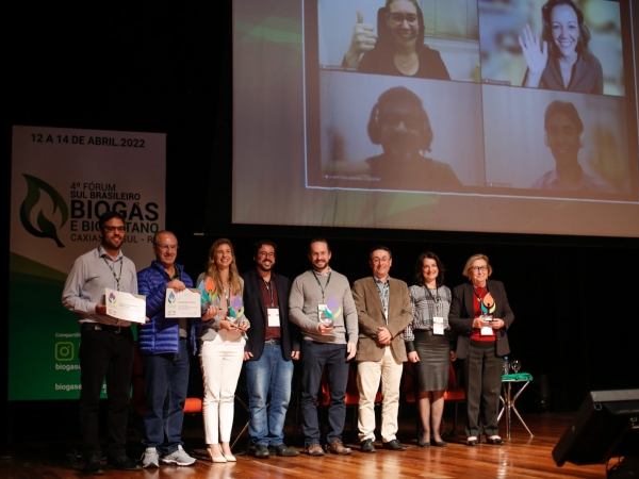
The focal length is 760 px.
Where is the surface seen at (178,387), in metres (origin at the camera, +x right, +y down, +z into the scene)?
(-0.84, 0.88, 4.52)

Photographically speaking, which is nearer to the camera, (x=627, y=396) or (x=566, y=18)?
(x=627, y=396)

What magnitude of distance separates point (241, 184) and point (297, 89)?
0.83 metres

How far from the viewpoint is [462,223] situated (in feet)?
18.7

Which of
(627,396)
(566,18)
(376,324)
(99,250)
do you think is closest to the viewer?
(627,396)

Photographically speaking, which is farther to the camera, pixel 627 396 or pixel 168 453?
pixel 168 453

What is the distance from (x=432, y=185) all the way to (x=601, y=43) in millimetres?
1939

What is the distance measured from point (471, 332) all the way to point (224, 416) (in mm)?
1900

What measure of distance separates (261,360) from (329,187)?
4.62 feet

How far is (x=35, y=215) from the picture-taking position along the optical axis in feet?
18.5

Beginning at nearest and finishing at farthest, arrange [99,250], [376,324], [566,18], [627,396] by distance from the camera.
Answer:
[627,396] → [99,250] → [376,324] → [566,18]

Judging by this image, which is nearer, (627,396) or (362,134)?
(627,396)

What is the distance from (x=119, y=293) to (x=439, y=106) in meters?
2.91

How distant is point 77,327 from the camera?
5.68 m

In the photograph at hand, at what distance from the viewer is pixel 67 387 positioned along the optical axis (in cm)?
562

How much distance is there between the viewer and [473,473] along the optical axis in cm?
392

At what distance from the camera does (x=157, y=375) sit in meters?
4.38

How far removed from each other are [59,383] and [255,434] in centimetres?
176

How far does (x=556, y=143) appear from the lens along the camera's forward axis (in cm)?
595

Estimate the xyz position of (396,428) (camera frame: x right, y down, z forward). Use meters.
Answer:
(0.52, 1.28, 5.13)

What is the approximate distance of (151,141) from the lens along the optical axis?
595 centimetres

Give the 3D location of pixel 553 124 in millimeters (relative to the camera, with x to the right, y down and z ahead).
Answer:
(1835, -907, 5978)

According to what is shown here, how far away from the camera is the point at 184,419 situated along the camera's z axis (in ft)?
21.3
